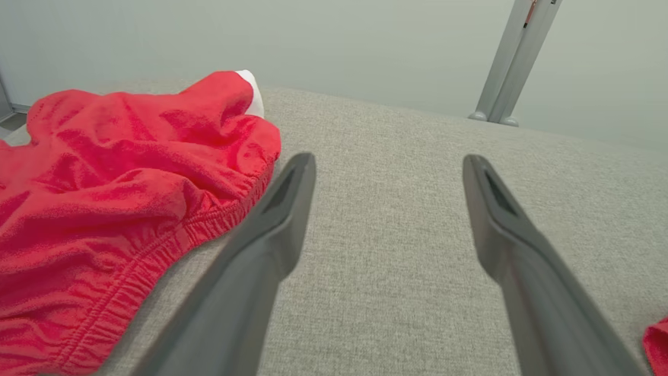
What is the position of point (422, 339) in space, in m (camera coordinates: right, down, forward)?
(0.046, 0.078, 0.197)

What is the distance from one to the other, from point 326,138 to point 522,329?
0.273 metres

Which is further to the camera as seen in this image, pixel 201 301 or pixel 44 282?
pixel 44 282

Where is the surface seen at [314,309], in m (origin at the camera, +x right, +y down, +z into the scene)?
(-0.009, 0.063, 0.206)

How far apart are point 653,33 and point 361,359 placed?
2.488ft

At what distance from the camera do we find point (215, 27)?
0.656m

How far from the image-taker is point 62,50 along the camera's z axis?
720 mm

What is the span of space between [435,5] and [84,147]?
0.567 meters

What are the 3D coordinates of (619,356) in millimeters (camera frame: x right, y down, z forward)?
(44, 26, 55)

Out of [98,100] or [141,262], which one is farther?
[98,100]

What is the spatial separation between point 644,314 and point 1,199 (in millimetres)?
340

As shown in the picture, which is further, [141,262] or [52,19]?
[52,19]

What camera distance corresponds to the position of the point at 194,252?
0.739 ft

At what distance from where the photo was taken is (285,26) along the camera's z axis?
0.641m

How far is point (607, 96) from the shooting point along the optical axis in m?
0.649

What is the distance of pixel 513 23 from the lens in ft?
1.937

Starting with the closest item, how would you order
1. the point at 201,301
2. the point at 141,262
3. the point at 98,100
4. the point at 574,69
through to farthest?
the point at 201,301 → the point at 141,262 → the point at 98,100 → the point at 574,69

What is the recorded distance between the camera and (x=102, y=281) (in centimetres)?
17.8

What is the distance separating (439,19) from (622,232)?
468mm

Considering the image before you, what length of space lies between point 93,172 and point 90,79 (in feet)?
2.249

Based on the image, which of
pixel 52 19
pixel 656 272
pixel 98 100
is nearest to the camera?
pixel 98 100

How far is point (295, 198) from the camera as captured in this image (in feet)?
0.294

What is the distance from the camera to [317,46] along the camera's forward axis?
25.87 inches
